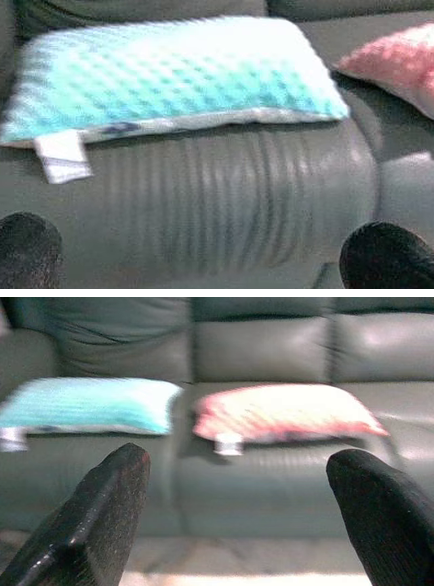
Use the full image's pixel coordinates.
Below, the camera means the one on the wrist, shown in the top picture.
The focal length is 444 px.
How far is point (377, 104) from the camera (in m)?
0.629
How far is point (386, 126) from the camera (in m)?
0.591
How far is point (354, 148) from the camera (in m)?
0.561
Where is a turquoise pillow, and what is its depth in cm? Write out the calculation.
Pixel: (166, 73)
Edges: (1, 120), (313, 49)
Size in pixels = sqrt((313 - 1)**2 + (120 - 49)**2) = 320 px
Actual size ~ 41.6 cm
Distance = focal length * actual size / size in pixels = 444 * 41.6 / 320 = 57.7 cm
